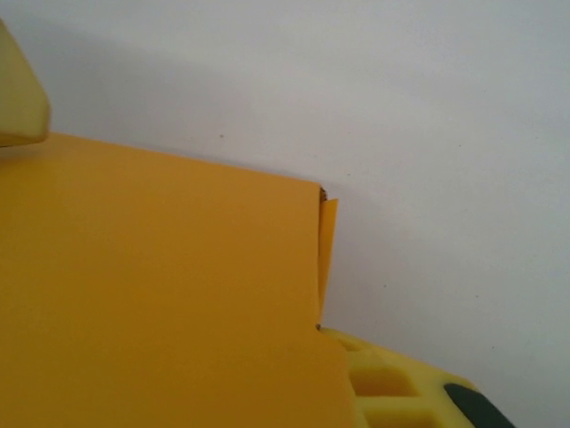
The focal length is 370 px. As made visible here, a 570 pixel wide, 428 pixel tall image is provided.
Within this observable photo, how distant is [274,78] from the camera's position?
9.65 inches

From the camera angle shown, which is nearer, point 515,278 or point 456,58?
point 515,278

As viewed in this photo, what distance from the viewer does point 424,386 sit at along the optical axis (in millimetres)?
64

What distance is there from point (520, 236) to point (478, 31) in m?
0.183

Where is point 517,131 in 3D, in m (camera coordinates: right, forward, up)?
(0.157, 0.245, 0.056)

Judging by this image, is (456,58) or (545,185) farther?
(456,58)

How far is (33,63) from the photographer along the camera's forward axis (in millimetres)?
232

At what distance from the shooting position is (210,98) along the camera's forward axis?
232 millimetres

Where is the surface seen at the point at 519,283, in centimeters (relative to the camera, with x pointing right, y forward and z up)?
(12.5, 19.3, -3.7)

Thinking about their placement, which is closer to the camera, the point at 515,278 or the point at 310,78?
the point at 515,278

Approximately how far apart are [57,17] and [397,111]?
247 millimetres

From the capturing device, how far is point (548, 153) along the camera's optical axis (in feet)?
0.781

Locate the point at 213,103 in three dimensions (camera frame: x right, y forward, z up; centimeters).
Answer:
(-4.5, 23.0, 7.0)

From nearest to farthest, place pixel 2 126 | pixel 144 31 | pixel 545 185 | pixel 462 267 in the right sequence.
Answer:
pixel 2 126
pixel 462 267
pixel 545 185
pixel 144 31

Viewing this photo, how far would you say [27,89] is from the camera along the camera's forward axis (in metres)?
0.125

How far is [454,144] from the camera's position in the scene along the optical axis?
0.233m

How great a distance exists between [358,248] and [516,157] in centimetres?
13.0

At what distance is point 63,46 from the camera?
0.241 m

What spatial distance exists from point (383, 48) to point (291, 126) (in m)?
0.107

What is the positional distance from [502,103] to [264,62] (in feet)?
0.558

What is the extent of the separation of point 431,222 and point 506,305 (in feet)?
0.183

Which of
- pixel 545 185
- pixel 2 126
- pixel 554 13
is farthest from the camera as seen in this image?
pixel 554 13

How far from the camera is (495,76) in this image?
0.268 m
